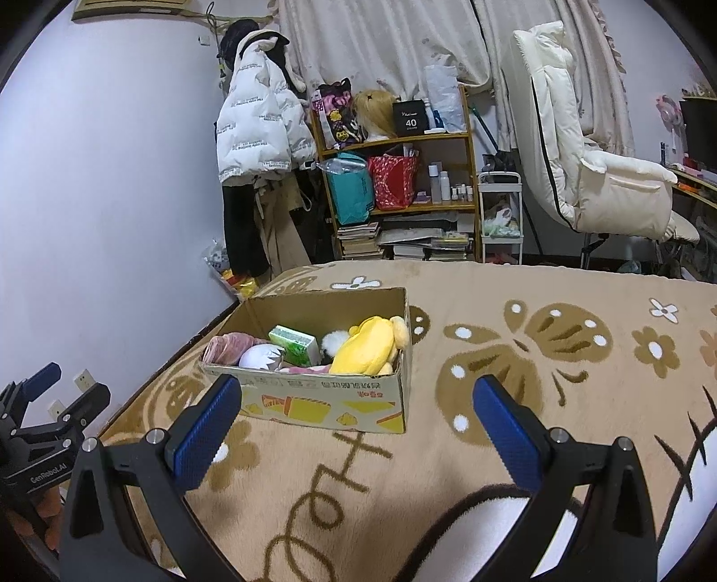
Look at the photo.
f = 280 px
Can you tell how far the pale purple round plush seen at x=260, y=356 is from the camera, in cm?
32.0
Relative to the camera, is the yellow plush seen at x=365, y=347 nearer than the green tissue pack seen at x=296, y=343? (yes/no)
yes
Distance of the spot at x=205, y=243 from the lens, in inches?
49.6
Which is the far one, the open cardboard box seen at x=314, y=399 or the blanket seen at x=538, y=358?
blanket
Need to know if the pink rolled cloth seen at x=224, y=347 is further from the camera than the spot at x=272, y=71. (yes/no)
no
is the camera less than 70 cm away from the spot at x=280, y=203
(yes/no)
no
